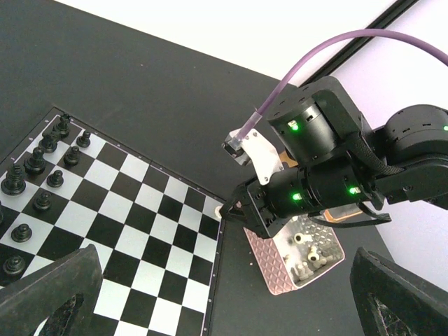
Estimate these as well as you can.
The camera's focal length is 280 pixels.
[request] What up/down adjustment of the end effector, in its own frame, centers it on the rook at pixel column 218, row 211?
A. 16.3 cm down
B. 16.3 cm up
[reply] A. 16.3 cm down
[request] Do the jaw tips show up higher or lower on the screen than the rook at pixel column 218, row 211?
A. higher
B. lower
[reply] B. lower
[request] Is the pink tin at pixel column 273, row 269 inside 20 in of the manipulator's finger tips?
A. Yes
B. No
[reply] A. Yes
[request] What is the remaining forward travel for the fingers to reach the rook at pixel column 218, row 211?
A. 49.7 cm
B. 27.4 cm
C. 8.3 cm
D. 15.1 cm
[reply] B. 27.4 cm
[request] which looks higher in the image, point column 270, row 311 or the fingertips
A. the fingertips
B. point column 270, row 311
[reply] A. the fingertips
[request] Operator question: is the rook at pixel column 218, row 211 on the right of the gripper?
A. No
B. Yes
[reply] A. No
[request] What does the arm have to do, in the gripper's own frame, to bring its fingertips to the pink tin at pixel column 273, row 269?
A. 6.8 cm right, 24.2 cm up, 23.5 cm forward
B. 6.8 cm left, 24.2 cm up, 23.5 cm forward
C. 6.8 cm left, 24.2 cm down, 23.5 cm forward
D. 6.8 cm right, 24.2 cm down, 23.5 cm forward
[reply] D. 6.8 cm right, 24.2 cm down, 23.5 cm forward
